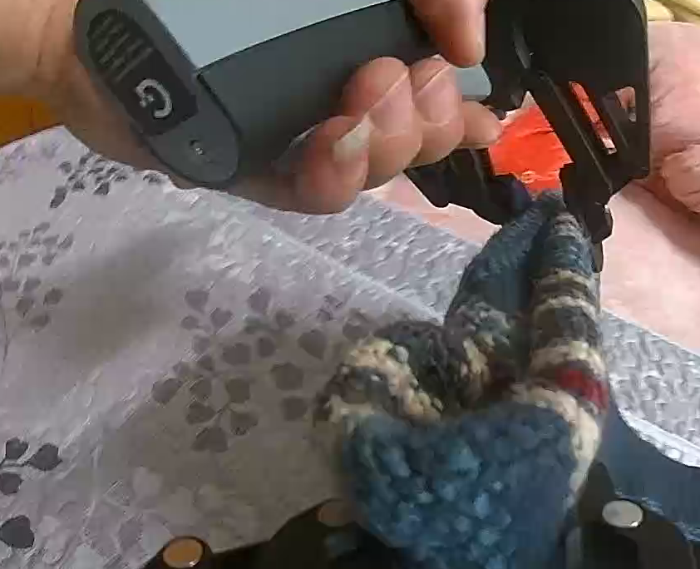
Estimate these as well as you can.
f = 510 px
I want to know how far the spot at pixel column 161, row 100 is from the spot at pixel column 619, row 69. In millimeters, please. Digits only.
141

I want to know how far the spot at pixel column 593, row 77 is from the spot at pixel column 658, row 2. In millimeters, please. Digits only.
914

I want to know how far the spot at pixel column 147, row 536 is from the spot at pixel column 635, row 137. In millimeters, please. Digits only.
320

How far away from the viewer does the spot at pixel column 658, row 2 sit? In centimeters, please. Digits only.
75

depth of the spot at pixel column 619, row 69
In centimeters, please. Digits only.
14

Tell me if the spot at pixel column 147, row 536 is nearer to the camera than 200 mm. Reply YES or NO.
NO

